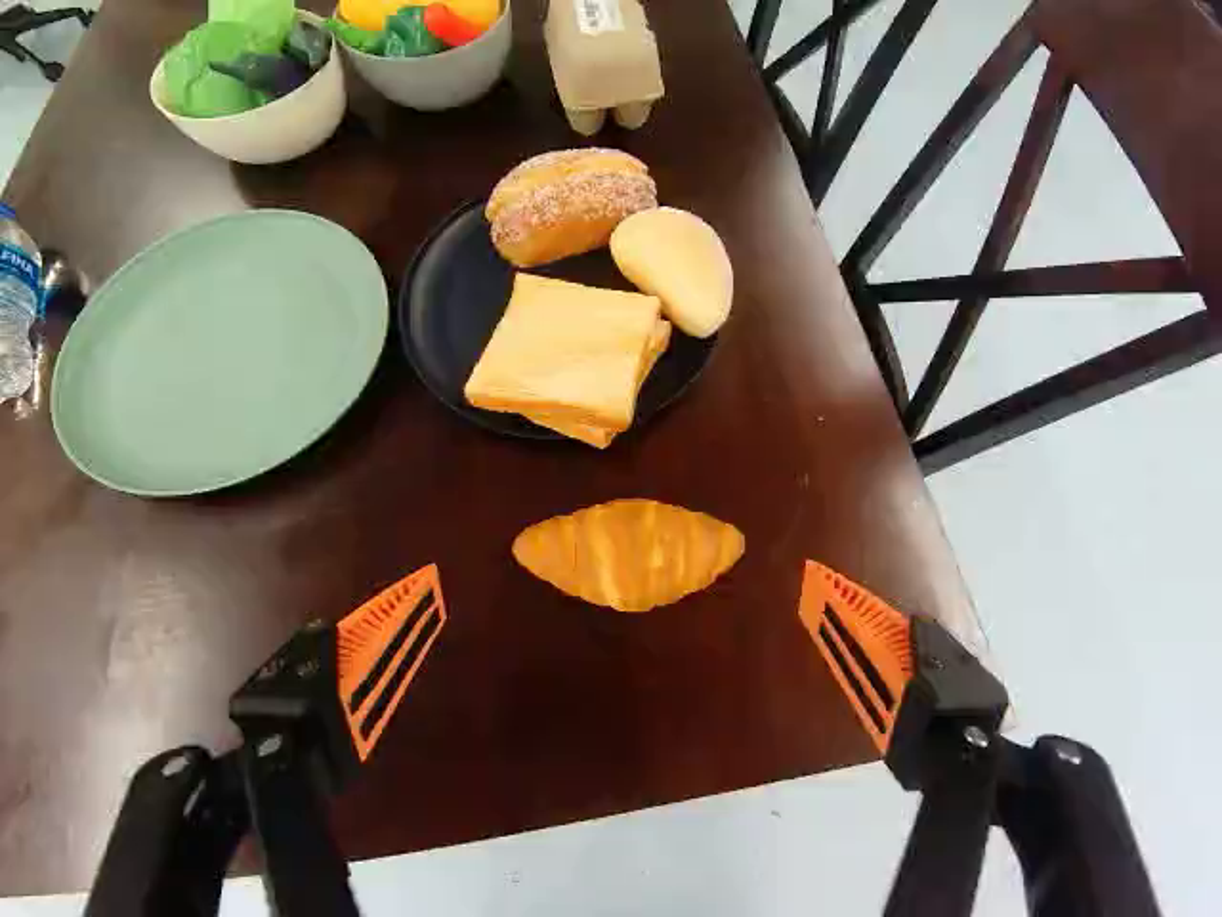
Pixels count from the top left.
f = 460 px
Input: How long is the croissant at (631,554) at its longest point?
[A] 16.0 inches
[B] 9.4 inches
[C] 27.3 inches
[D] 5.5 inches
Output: [D]
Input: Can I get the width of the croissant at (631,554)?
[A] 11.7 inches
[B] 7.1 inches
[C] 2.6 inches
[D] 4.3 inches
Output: [C]
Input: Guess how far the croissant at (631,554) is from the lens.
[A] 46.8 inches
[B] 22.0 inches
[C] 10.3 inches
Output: [C]
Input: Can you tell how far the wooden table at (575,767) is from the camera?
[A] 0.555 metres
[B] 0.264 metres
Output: [B]
